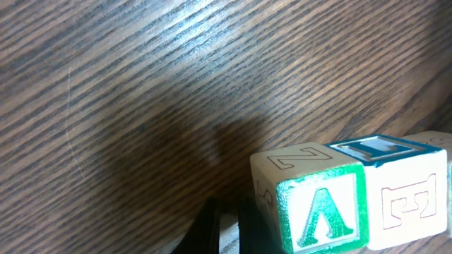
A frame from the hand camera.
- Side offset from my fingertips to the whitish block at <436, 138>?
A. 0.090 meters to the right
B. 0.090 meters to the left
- A
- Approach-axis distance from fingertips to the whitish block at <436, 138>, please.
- 0.014 meters
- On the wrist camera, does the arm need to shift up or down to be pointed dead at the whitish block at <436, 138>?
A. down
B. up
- B
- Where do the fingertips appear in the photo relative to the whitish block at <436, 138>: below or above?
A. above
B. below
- B
